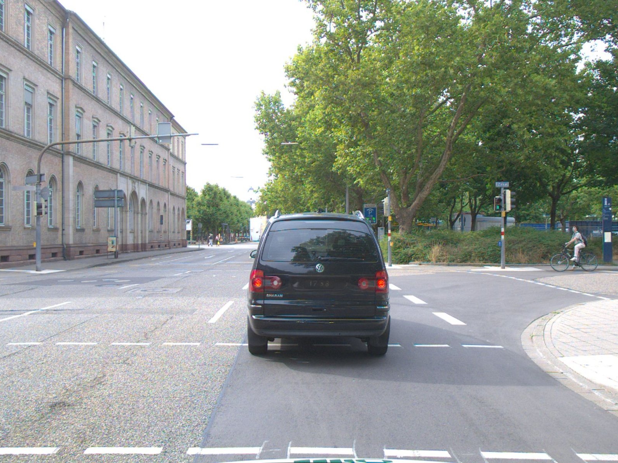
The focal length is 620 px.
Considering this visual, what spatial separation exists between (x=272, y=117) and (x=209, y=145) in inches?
218

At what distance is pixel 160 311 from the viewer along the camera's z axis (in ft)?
38.0

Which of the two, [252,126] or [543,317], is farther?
[252,126]

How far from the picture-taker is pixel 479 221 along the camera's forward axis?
2415 inches

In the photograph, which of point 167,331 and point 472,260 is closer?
point 167,331

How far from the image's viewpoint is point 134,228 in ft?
172

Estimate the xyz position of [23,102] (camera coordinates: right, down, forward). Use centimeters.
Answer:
(-1398, -602, 3050)

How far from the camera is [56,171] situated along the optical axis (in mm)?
34812

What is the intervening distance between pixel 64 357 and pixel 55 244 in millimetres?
29420

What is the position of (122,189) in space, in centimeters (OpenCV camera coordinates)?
(-1419, -306, 4742)

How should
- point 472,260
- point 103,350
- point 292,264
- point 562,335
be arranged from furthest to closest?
point 472,260 > point 562,335 > point 103,350 > point 292,264

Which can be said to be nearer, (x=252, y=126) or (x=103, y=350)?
(x=103, y=350)

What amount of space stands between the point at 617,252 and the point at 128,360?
1181 inches

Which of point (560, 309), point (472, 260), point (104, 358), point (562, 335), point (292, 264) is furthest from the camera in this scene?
point (472, 260)

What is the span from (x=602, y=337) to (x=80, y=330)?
7635mm

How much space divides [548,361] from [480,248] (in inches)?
841

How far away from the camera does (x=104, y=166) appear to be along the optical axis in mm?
42543

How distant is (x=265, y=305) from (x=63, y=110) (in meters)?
33.0

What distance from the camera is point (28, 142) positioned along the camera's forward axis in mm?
30756

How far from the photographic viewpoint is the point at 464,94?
2897 cm

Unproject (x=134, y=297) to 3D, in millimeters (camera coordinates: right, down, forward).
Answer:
(-3993, 1432, 14258)

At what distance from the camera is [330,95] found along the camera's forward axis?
1171 inches

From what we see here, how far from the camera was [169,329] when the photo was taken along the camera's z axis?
9.58 meters
